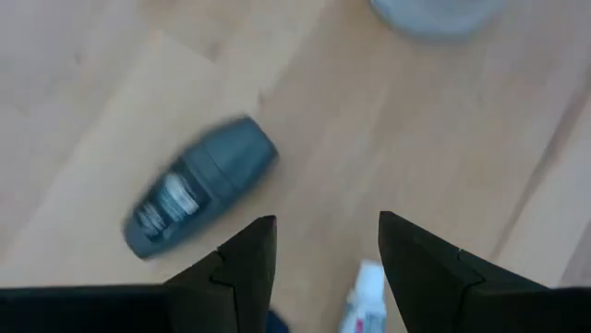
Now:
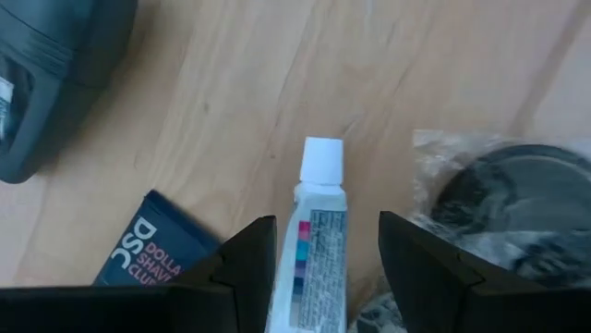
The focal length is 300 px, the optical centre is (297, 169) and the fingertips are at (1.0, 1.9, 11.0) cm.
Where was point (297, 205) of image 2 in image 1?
[352, 308]
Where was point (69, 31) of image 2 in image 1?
[235, 173]
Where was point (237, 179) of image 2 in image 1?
[308, 278]
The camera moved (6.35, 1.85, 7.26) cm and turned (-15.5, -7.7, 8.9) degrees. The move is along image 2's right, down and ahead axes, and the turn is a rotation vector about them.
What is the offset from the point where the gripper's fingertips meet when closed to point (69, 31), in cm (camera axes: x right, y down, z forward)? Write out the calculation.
Match in image 1: (235, 173)
Lens distortion: small
With the camera's turn undone = (235, 173) rotated by (15.5, 7.7, -8.9) degrees = (270, 98)
Parallax in x = 270 - 69 = 201 px
Pixels from centre = 270 - 297 = -27 px
Depth = (focal length × move right - pixels from centre × move ahead) / parallax = (300 × 6.35 - (-27) × 7.26) / 201 = (1905 - (-196.02)) / 201 = 2101.02 / 201 = 10.5 cm
Right of the camera = (x - centre x) × depth / focal length = (69 - 297) × 10.5 / 300 = -8.0 cm
Down from the camera = (y - centre y) × depth / focal length = (31 - 169) × 10.5 / 300 = -4.8 cm
From the fingertips = (right, down, depth) - fingertips = (-8.0, -4.8, 10.5) - (1.0, 1.9, 11.0) = (-9.0, -6.7, -0.5) cm
Is that point where the fingertips would close? no
